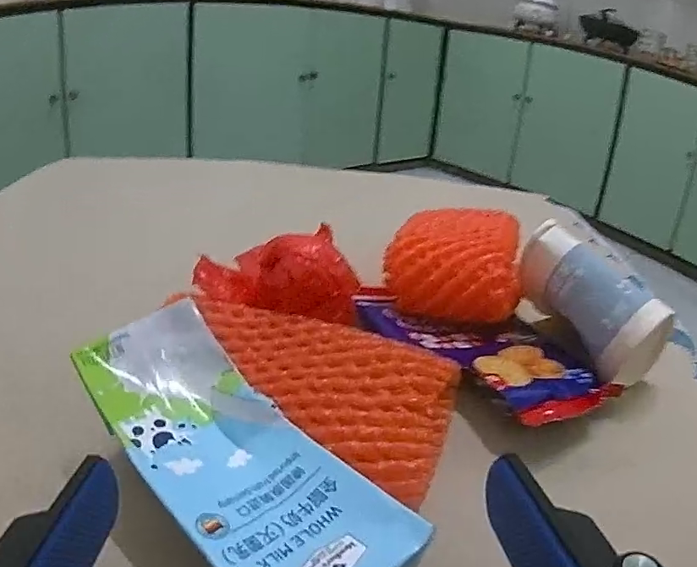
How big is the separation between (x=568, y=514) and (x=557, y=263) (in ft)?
0.571

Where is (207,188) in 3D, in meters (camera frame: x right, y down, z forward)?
(-0.125, -0.087, 0.451)

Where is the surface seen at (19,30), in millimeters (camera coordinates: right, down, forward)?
(-902, -745, 1133)

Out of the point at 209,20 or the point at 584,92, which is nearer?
the point at 209,20

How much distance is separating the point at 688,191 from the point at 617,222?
365 millimetres

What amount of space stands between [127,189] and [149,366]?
33.0 cm

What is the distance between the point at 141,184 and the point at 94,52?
120.2cm

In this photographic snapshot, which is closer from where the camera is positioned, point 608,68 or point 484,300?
point 484,300

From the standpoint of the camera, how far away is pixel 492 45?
7.303 ft

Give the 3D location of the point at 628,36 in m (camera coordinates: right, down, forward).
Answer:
(1.275, -1.128, 1.913)

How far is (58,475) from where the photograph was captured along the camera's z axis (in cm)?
15.8

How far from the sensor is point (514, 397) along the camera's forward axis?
195 millimetres

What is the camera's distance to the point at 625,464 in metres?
0.192

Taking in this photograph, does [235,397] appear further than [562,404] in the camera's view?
No

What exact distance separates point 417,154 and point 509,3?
1.118 meters

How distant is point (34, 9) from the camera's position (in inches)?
44.81

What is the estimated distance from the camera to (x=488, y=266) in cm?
24.8

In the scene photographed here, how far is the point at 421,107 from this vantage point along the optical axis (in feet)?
8.145

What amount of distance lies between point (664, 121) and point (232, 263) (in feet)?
6.817

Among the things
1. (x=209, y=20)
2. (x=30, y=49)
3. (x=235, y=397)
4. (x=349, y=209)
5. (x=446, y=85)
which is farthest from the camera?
(x=446, y=85)

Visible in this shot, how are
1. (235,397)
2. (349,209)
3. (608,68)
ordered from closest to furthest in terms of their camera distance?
1. (235,397)
2. (349,209)
3. (608,68)

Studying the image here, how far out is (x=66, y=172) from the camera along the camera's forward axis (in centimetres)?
48.8

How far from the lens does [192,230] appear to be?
1.194ft
